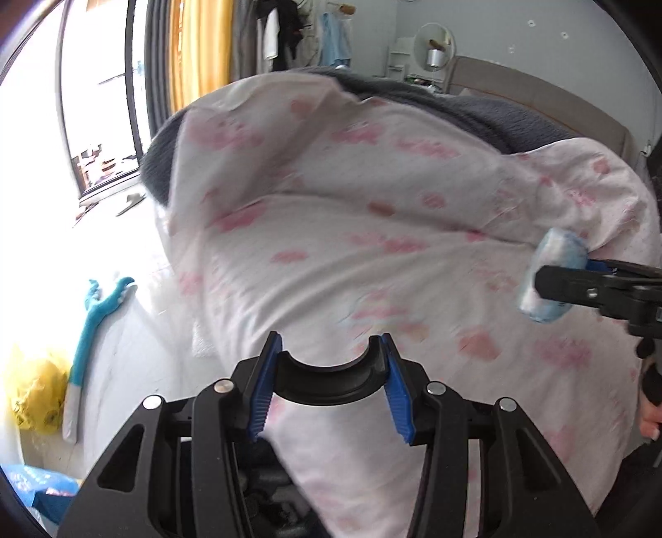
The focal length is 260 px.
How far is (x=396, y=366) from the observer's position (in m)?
0.092

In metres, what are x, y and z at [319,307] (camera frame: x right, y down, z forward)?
(-0.007, 0.023, 0.178)

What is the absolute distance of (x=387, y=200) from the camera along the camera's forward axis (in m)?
0.273

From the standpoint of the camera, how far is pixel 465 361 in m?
0.136

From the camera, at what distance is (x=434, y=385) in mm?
76

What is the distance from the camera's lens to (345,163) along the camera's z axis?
26.6 centimetres

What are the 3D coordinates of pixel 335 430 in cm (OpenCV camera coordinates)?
(0.3, 8.8, 12.4)

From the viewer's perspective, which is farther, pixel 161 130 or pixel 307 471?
pixel 161 130

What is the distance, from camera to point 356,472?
0.351 ft

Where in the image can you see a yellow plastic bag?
(35, 397)

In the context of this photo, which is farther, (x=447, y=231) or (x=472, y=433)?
(x=447, y=231)

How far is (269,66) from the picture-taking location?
1.187 meters

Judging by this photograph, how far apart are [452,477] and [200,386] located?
641mm

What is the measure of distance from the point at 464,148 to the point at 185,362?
745mm

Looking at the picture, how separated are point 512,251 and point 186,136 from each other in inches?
15.32

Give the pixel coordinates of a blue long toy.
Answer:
(93, 323)

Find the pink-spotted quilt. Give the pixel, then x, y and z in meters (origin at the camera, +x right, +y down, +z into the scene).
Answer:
(372, 257), at (0.037, -0.014, 0.212)

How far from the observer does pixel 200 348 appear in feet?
1.987

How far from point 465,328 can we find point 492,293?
0.060 meters

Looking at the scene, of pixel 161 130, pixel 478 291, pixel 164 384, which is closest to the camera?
pixel 478 291
